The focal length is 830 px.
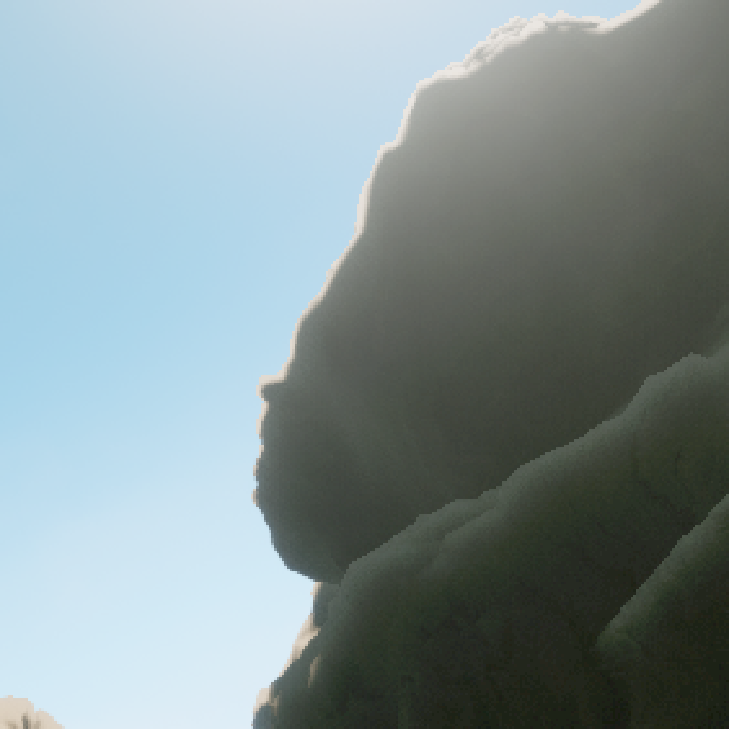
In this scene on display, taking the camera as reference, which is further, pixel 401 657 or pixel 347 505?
pixel 347 505

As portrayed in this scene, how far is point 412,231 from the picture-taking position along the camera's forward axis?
4544cm

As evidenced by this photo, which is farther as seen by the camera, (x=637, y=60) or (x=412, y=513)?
(x=412, y=513)

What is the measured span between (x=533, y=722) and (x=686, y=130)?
3079 centimetres

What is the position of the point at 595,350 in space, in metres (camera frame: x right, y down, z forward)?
(10.40, -0.45, 42.73)

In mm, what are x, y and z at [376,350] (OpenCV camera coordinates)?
(222, -597, 45976)

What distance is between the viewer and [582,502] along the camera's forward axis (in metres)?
28.1

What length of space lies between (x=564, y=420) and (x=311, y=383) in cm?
1757

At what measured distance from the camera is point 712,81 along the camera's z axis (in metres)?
44.8

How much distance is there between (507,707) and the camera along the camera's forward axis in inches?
967

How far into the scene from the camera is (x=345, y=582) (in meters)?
30.0

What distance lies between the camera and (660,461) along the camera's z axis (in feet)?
95.1

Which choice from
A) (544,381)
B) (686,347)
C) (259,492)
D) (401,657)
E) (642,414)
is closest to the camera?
(401,657)

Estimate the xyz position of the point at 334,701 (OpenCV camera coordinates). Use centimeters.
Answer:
(-113, 1143, 2754)

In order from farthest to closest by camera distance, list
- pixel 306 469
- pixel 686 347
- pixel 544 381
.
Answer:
pixel 306 469 → pixel 544 381 → pixel 686 347

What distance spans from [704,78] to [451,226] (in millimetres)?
13305

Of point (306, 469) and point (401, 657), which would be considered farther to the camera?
point (306, 469)

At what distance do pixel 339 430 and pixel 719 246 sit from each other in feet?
75.5

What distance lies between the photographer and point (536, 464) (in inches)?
1121

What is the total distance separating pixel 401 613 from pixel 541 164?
2495 cm

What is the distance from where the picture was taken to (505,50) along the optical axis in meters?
46.9

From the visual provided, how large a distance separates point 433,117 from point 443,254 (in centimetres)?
802

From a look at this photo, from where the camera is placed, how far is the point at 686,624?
68.3 feet
